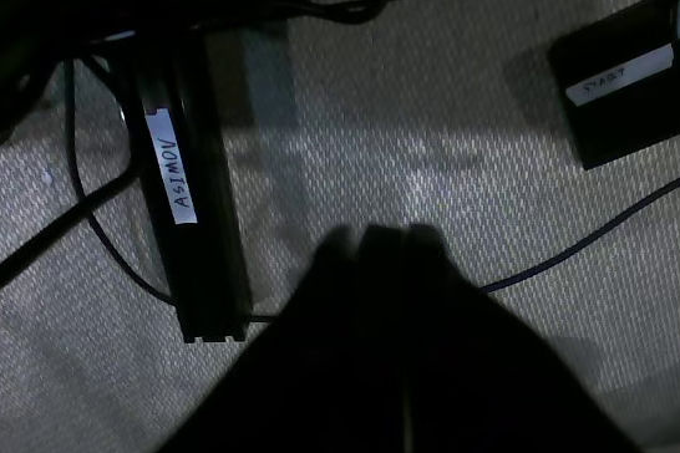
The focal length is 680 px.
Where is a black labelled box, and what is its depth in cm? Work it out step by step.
Location: (182, 197)
Endpoints: (157, 41), (214, 341)
Apparent size = √((214 - 157)² + (341 - 41)²) = 305 px
True size ≈ 22.5 cm
Depth = focal length · true size / apparent size = 680 · 22.5 / 305 = 50.2 cm
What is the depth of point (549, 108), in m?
0.565
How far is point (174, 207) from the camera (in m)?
0.502
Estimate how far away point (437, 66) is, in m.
0.536
